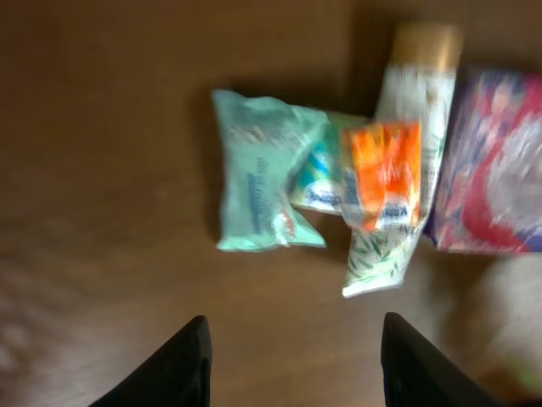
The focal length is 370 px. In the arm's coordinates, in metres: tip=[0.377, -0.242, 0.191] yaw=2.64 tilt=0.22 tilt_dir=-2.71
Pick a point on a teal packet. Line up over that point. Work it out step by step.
Teal packet: pixel (271, 130)
Going straight down, the gripper lands at: (266, 186)
Offset right in the image ≈ 0.004 m
Offset up in the image ≈ 0.039 m
Image right, in the arm's axes = (cos(yaw), sin(yaw)) = (cos(2.64), sin(2.64)) = (-0.877, 0.481)
Image up, in the arm's axes = (-sin(yaw), cos(yaw)) = (-0.481, -0.877)
Move = offset right × image right + offset up × image up = 0.004 × (-0.877, 0.481) + 0.039 × (-0.481, -0.877) = (-0.022, -0.032) m
Target = tip + move = (0.377, -0.242) + (-0.022, -0.032) = (0.355, -0.274) m
Distance to move = √((-0.022)² + (-0.032)²) = 0.039 m
Already lined up (within 0.02 m)? 0.039 ≥ 0.02, so no
